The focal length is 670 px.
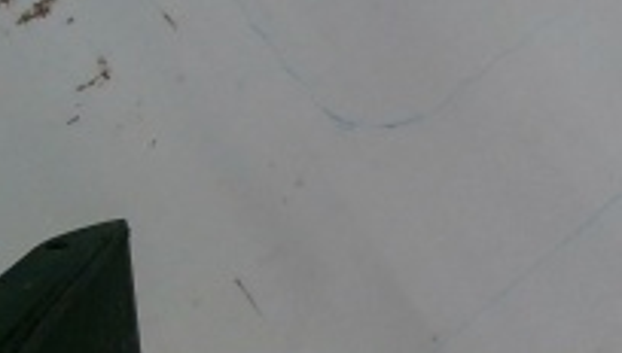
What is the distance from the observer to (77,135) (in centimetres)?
24.8

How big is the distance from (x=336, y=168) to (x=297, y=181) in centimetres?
1.6

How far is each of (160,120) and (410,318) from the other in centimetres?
11.8

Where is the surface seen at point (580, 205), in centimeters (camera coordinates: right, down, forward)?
(10.5, 1.1, 25.3)

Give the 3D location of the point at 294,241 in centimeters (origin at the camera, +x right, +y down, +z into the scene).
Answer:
(-0.6, 2.4, 24.5)

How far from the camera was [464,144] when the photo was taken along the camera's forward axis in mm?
254

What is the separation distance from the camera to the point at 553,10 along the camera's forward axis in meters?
0.27

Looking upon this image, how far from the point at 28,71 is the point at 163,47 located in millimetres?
49

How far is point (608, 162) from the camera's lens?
10.08 inches

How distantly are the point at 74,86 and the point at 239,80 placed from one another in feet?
0.20

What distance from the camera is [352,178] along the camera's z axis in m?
0.25

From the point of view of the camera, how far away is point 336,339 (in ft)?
0.79

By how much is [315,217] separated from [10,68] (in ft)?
0.41

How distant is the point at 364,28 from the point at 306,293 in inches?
4.10

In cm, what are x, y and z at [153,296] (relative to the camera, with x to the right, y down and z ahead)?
(-5.6, 4.4, 24.0)

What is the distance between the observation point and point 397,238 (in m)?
0.25

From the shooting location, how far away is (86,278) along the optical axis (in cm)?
8.3

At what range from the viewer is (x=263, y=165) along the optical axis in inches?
9.81
